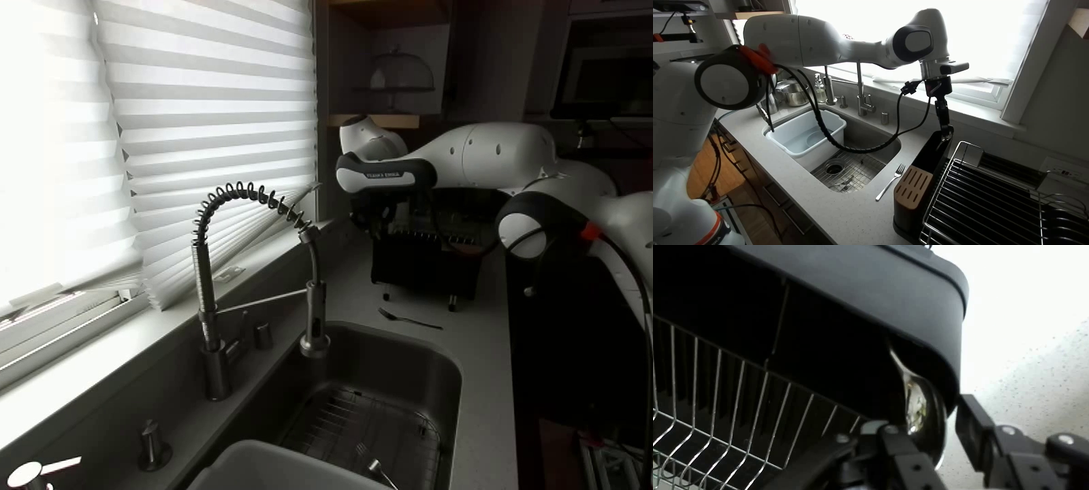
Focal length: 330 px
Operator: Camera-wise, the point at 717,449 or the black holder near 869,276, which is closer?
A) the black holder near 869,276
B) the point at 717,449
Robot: A
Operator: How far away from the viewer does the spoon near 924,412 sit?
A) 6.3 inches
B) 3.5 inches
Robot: A
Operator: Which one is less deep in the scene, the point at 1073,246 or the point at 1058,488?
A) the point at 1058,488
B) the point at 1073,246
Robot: A
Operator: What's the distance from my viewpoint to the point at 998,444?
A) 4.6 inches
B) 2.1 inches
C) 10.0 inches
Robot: A
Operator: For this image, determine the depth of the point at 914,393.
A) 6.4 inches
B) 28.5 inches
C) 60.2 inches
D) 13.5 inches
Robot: A
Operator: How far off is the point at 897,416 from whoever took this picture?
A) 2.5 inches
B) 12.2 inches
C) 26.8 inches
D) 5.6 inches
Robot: D
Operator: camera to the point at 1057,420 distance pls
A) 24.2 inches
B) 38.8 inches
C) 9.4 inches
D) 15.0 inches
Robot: D
